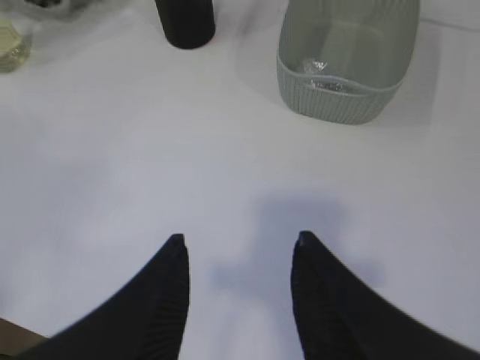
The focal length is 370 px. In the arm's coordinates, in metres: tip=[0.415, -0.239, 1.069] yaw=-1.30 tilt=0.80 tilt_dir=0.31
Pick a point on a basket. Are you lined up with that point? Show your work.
Basket: at (352, 106)
Spot straight below the gripper: (245, 289)
Offset right in the image ~ 0.133 m
Offset up in the image ~ 0.207 m
Image right, in the arm's axes = (cos(yaw), sin(yaw)) = (cos(-1.30), sin(-1.30)) = (0.267, -0.964)
Image up, in the arm's axes = (-sin(yaw), cos(yaw)) = (0.964, 0.267)
Move = offset right * image right + offset up * image up = 0.133 * (0.267, -0.964) + 0.207 * (0.964, 0.267) = (0.235, -0.073) m
New position = tip + move = (0.415, -0.239) + (0.235, -0.073) = (0.650, -0.312) m
Distance to move = sqrt(0.235**2 + (-0.073)**2) = 0.246 m
Lined up (within 0.02 m)? 0.246 >= 0.02, so no
